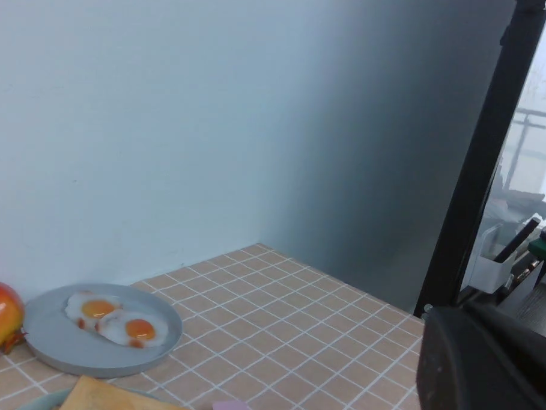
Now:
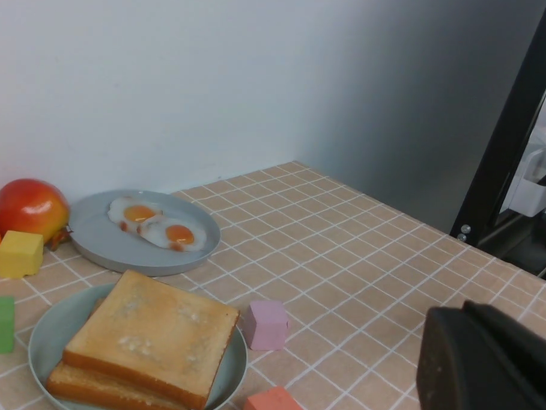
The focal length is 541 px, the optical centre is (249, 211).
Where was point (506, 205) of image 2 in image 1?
[466, 283]
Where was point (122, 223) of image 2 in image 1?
[79, 320]
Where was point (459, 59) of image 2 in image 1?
[412, 139]
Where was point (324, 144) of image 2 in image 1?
[287, 225]
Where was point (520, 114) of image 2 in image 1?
[471, 195]
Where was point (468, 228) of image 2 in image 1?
[430, 307]
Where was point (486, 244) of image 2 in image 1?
hidden
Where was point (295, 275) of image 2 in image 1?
[260, 366]
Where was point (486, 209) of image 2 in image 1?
[447, 286]
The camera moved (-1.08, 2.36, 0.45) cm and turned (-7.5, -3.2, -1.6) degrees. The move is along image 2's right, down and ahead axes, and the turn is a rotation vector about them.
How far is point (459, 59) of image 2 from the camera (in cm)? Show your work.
Same point in image 1: (412, 139)
Lens distortion: small
With the camera's turn undone = (412, 139) rotated by (7.5, 3.2, 1.6) degrees = (453, 68)
Disparity in y = 68 - 59 = 9 px, too small to triangulate
Depth by eye ~ 149.3 cm
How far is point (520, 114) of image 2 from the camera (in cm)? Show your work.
Same point in image 1: (471, 195)
Lens distortion: small
With the camera's turn undone = (471, 195) rotated by (7.5, 3.2, 1.6) degrees = (512, 129)
Disparity in y = 129 - 114 = 15 px
Pixels from centre = 129 - 211 = -82 px
Depth = (focal length * move down - pixels from centre * move ahead) / disparity = (541 * 2.36 - (-82) * 0.45) / 15 = (1276.76 - (-36.9)) / 15 = 1313.66 / 15 = 87.6 cm
